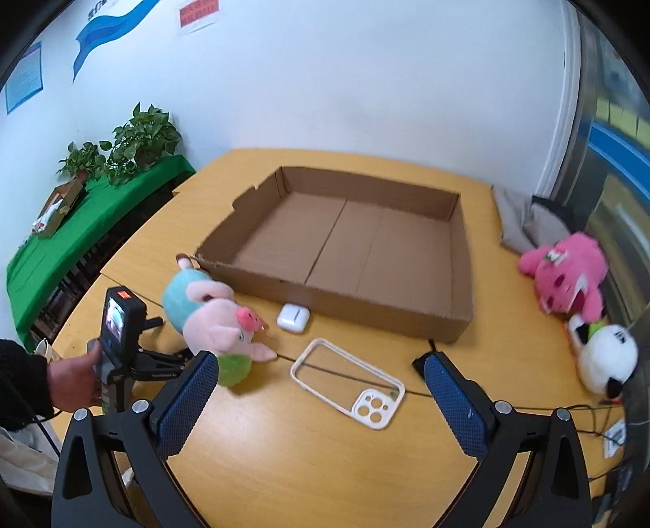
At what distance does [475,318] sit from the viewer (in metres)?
0.379

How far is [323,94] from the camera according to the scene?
0.720 m

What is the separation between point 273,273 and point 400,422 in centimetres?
32.8

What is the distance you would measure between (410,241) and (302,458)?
44.7 cm

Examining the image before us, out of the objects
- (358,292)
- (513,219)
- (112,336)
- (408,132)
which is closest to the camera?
(112,336)

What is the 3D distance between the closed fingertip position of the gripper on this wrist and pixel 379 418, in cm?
22.9

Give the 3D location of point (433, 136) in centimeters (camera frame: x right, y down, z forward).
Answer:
(39.3, -50.6, 71.1)

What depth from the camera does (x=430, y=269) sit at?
0.449m

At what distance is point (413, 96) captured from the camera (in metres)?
0.629

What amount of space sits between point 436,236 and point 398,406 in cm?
37.9

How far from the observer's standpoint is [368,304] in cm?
32.1

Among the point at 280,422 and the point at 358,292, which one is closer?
the point at 280,422

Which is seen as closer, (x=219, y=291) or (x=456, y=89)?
(x=219, y=291)

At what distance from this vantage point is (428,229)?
1.735 ft

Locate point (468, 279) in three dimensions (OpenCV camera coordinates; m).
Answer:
(0.229, 0.000, 0.342)

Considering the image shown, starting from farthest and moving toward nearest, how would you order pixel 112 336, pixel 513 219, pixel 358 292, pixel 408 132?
pixel 408 132
pixel 513 219
pixel 358 292
pixel 112 336

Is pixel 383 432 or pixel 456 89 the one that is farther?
pixel 456 89

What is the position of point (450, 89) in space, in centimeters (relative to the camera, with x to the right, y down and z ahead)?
(42.3, -62.4, 55.9)

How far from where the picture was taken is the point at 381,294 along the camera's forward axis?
41.6 centimetres

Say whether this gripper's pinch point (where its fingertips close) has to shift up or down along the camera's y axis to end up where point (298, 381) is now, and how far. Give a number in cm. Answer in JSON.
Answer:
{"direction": "down", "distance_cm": 10.6}

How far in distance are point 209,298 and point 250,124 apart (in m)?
0.910

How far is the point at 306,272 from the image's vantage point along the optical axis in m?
0.452

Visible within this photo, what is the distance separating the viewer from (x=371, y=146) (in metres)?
0.828

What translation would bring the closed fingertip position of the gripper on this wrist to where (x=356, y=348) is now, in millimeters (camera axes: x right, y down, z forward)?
(50, 67, 230)

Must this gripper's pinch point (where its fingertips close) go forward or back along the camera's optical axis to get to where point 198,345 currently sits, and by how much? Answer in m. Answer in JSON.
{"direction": "forward", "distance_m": 0.150}

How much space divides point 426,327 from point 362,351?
0.327ft

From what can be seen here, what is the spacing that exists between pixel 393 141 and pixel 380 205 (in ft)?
1.335
